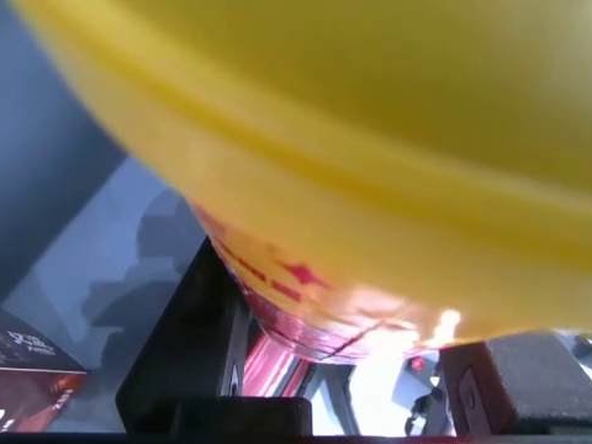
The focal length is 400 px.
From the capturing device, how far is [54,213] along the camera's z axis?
0.234 m

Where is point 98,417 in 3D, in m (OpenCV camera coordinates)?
(-0.097, 0.096, 0.197)

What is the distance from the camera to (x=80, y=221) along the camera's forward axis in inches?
9.17

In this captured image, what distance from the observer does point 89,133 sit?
253mm

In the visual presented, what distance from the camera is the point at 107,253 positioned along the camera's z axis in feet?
0.745

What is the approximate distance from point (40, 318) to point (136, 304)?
5.0cm

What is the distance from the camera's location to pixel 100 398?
20.0cm

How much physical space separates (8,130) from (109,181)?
0.247 ft

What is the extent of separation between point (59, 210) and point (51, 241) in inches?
0.74

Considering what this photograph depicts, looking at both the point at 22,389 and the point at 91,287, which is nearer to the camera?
the point at 22,389

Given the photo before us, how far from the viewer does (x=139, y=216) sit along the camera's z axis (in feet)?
0.772

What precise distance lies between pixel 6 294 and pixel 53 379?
0.070 m

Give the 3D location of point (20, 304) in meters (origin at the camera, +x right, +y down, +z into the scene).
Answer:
(-0.147, 0.044, 0.215)

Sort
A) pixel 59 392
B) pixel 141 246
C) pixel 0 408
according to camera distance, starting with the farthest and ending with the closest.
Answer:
pixel 141 246 > pixel 59 392 > pixel 0 408

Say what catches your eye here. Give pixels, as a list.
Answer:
- lid (403, 111)

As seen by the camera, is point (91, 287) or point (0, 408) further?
point (91, 287)

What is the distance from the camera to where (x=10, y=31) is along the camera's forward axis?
27.7 centimetres

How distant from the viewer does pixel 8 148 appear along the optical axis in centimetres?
24.7
